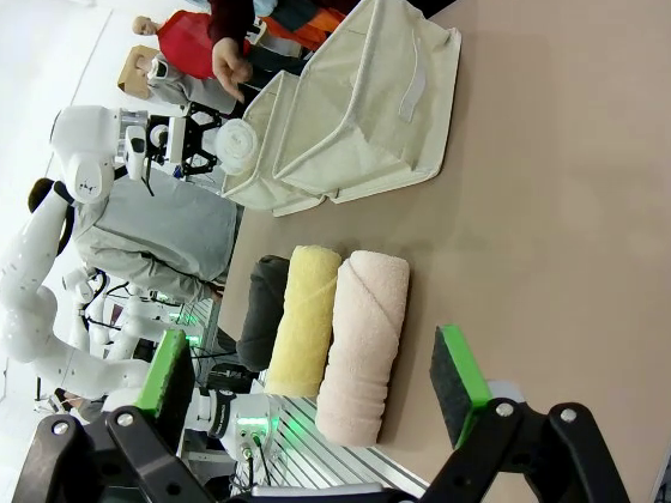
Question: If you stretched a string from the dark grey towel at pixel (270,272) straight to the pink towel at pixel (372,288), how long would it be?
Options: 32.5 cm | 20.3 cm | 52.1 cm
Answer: 32.5 cm

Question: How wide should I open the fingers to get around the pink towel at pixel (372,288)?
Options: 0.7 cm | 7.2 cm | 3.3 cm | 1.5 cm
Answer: 7.2 cm

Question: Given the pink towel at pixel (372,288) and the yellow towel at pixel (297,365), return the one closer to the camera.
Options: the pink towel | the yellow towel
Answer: the pink towel

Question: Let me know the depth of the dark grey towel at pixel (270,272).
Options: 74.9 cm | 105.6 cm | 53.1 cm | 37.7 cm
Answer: 74.9 cm

